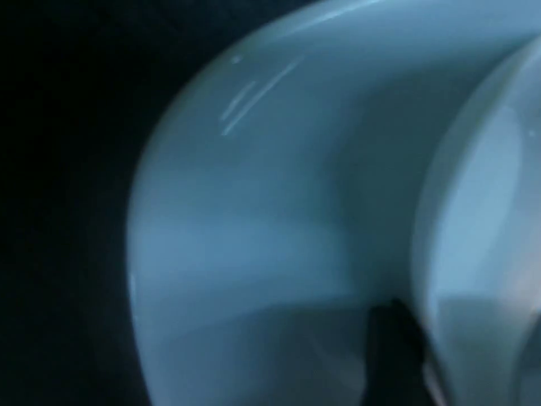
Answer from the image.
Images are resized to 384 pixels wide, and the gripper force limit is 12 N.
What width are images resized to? Images are resized to 384 pixels wide.
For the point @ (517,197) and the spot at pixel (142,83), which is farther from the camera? the point @ (517,197)
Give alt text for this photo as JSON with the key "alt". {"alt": "Blurry close-up of smooth, pale, glossy curved dishes against a dark background"}
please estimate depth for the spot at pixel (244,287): 12.6 cm
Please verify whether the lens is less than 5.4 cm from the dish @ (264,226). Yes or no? no
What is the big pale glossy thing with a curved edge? A dish or bowl
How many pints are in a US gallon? There are 8 US pints in a US gallon.
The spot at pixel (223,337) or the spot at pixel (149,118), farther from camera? the spot at pixel (223,337)
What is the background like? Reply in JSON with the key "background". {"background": "very dark, nearly black"}
